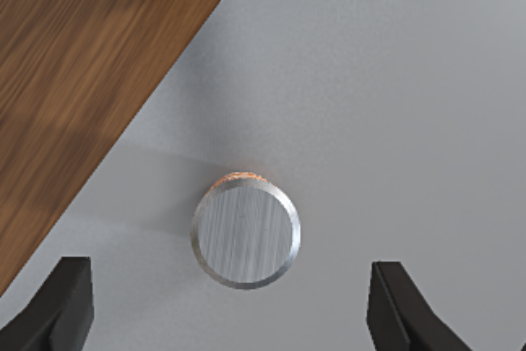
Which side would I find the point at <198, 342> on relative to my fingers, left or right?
left
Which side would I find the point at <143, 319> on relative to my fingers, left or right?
left
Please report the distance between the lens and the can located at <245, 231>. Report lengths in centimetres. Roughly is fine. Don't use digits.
twenty-six centimetres
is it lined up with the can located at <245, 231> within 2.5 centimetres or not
no
